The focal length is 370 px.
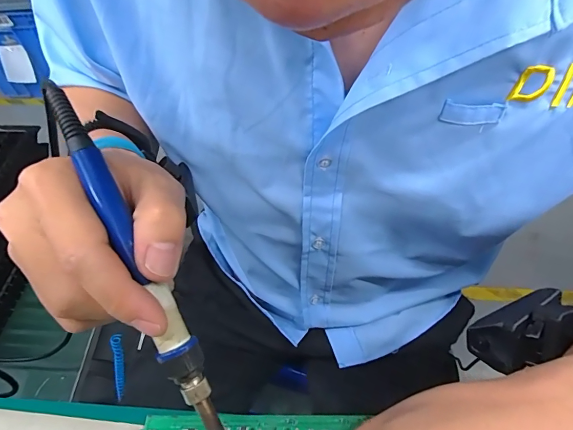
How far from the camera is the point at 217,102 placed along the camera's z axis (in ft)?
0.880

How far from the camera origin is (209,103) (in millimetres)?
274

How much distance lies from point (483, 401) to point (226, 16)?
235 mm

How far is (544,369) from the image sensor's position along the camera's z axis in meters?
0.154

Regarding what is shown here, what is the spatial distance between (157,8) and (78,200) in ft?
0.480

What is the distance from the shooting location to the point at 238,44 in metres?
0.235

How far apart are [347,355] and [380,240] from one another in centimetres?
15.6

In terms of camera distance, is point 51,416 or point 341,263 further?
point 341,263

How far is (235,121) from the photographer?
27.6 centimetres

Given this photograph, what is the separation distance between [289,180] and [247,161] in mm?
37

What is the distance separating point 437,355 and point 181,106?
417mm

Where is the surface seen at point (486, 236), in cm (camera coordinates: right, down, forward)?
(15.6, 1.8, 29.4)

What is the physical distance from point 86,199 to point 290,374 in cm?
42.9

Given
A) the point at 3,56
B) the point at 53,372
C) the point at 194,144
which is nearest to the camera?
the point at 194,144

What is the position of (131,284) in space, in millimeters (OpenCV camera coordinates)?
(-66, 30, 155)

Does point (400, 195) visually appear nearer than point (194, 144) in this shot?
Yes

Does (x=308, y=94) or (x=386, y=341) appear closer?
(x=308, y=94)

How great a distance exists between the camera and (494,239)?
29.4 centimetres

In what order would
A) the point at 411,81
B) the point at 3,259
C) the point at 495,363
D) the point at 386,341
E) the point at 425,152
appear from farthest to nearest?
the point at 3,259 > the point at 386,341 > the point at 425,152 > the point at 495,363 > the point at 411,81

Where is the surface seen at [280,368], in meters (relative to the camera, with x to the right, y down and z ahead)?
(-0.008, 0.221, 0.516)

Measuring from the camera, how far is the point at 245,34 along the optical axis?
23.1 cm

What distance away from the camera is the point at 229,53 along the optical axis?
0.240 m

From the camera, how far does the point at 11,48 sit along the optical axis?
4.845ft
